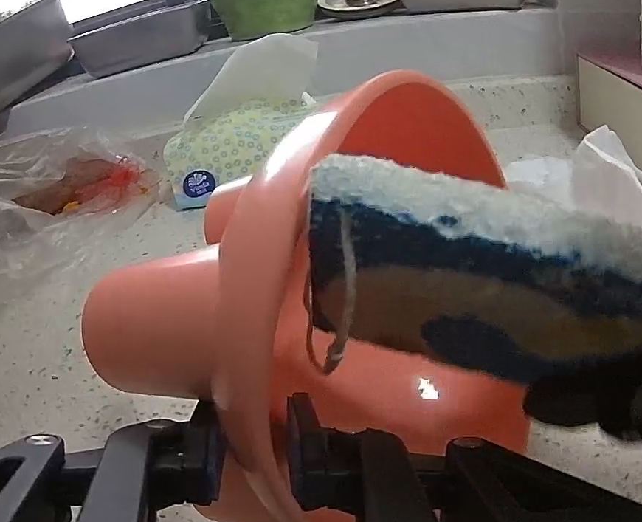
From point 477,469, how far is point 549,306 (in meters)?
0.03

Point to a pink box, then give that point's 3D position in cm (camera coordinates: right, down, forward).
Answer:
[637,117], at (23.5, -10.4, 34.7)

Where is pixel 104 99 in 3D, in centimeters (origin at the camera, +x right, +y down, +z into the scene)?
(-20.7, -15.9, 49.0)

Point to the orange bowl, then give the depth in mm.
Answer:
(405, 397), 190 mm

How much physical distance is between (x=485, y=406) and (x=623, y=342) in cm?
9.9

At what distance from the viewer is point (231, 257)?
105mm

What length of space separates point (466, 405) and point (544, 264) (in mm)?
117

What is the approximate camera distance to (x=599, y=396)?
4.37 inches

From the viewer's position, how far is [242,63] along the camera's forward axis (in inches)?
14.68

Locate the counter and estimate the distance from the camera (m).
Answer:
[9, 346], 0.302 m

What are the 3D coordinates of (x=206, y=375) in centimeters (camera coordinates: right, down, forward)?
(-2.5, 2.5, 11.6)

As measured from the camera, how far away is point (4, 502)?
66mm

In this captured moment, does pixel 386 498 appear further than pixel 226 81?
No

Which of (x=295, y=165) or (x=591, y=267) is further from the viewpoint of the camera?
(x=295, y=165)

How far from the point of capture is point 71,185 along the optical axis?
465 mm

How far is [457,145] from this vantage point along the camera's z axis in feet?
0.56

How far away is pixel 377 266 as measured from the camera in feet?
0.34

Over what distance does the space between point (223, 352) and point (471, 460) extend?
50mm

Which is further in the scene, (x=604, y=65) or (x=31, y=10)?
(x=31, y=10)

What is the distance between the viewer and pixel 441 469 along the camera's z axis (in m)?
0.09
